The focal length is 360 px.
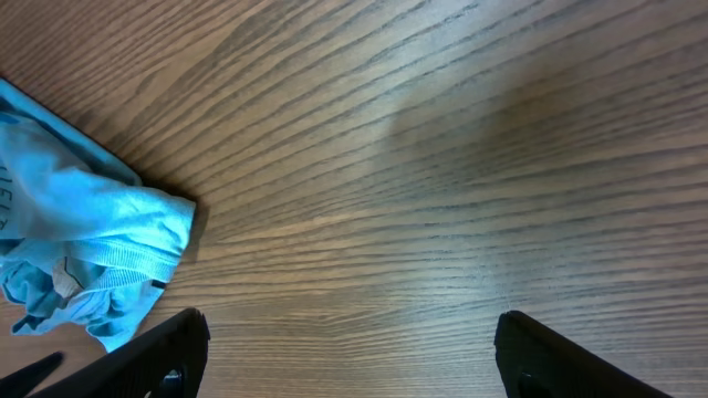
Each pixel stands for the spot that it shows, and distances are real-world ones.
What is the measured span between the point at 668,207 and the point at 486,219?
7.8cm

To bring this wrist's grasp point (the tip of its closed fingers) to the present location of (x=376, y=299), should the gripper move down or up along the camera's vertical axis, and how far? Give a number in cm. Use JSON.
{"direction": "down", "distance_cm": 3.2}

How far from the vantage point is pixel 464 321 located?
0.22 metres

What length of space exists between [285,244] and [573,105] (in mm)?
182

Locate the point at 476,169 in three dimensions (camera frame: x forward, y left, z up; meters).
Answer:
(0.183, -0.064, 0.014)

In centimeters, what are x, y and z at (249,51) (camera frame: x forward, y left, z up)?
(19.9, 5.6, 8.1)

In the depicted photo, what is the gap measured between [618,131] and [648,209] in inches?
1.61

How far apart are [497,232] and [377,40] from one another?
11.7 centimetres

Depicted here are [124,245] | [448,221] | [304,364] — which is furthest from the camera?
[304,364]

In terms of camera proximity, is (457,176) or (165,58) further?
(165,58)

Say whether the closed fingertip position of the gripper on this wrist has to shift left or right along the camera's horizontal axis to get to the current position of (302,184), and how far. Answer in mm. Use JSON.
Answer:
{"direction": "left", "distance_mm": 29}

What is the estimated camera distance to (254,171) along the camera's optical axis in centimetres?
22.9

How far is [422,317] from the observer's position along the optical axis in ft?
0.75

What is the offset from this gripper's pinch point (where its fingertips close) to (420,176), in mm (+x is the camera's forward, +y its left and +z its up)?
(99, -38, 46)

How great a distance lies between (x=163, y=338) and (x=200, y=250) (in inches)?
8.41

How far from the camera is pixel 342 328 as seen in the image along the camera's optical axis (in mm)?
256

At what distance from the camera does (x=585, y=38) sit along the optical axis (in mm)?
148

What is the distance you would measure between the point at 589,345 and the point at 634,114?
0.13m

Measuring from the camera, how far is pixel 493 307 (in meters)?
0.21

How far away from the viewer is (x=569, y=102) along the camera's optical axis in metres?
0.16

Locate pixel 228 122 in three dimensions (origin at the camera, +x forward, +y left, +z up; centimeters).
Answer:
(22.1, 7.5, 4.7)

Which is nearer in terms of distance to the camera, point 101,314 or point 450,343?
point 450,343

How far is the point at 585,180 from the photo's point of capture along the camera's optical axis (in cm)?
16.8

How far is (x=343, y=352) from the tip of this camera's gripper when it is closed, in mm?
187

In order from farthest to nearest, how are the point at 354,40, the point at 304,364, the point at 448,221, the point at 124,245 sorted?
1. the point at 304,364
2. the point at 124,245
3. the point at 448,221
4. the point at 354,40

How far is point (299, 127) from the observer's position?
207mm

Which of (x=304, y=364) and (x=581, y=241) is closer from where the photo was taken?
(x=581, y=241)
